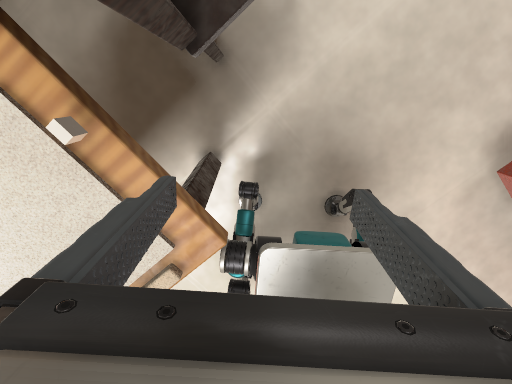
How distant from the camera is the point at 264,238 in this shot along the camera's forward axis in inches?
30.75

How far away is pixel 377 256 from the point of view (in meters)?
0.163

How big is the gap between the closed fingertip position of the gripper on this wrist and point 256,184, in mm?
788

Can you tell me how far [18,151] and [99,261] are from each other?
0.448 m

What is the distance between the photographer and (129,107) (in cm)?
110.5

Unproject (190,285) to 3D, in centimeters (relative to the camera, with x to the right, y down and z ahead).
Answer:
(-32.0, 45.7, 138.9)

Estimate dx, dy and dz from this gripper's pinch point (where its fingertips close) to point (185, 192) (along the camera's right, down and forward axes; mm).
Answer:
(-131, -4, 295)

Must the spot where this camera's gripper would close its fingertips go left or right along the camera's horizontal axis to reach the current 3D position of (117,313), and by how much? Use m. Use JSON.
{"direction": "left", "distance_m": 0.039}

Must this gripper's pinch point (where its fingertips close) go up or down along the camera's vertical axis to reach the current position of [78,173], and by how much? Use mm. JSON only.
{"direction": "up", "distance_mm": 33}

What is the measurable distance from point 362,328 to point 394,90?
1.238m

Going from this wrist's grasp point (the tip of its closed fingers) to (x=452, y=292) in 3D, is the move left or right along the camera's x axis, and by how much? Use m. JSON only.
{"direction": "right", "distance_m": 0.065}

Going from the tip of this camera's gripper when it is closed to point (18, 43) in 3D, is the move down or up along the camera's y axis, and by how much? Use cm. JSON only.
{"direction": "up", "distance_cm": 20.9}

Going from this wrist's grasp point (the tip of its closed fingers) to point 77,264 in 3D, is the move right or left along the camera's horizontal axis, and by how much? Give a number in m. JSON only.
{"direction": "left", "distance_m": 0.069}

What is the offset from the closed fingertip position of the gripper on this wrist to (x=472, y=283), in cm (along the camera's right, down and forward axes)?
(7.5, 3.0, -10.1)

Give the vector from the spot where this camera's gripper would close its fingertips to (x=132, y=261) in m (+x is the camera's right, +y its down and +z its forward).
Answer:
(-0.064, 0.028, -0.075)

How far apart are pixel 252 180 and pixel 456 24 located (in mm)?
953

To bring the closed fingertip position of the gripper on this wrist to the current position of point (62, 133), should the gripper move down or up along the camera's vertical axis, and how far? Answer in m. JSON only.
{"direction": "up", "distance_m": 0.080}

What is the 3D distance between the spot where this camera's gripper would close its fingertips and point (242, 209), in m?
0.771

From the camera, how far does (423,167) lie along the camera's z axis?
3.994 ft

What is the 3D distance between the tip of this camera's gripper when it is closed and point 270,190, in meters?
1.028
